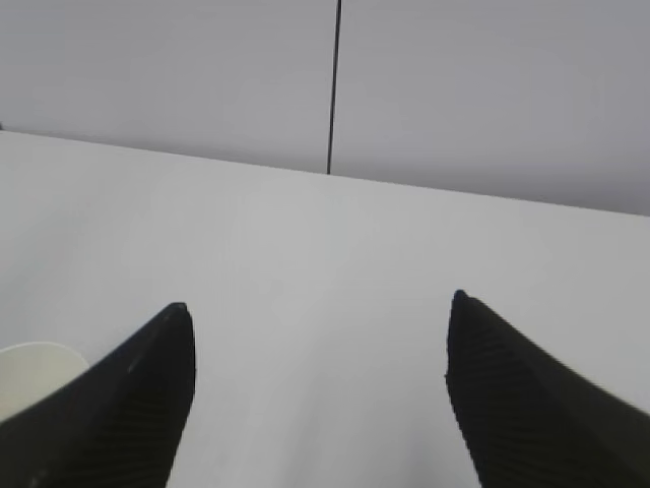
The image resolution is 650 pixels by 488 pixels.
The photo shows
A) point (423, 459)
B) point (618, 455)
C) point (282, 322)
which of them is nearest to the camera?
point (618, 455)

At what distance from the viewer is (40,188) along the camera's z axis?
51.5 centimetres

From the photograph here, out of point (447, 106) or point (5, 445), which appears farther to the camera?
point (447, 106)

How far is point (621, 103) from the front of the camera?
0.51 meters

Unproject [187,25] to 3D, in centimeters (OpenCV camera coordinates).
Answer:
(-14.3, -20.3, 51.1)

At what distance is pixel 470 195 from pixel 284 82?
0.24 m

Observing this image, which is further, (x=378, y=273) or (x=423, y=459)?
(x=378, y=273)

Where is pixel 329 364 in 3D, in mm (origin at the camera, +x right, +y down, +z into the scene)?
(2, 102, 366)

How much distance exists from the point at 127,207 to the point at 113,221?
0.02 meters

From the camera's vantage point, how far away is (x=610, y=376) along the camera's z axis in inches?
14.67

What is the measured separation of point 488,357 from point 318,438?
25.0 cm

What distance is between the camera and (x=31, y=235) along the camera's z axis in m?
0.46

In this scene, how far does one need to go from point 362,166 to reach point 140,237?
261 millimetres

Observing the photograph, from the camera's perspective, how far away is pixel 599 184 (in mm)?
569

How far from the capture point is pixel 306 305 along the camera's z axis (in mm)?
410

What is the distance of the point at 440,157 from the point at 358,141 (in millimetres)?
96

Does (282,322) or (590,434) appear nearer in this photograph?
(590,434)

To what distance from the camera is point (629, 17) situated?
45.7 centimetres

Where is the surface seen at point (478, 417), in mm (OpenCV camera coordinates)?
(30, 38, 99)

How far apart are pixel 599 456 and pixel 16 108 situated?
2.289ft

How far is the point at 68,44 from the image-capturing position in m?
0.54

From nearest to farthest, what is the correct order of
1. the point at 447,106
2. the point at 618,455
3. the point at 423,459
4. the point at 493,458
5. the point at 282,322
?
the point at 618,455
the point at 493,458
the point at 423,459
the point at 282,322
the point at 447,106

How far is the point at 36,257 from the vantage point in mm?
434
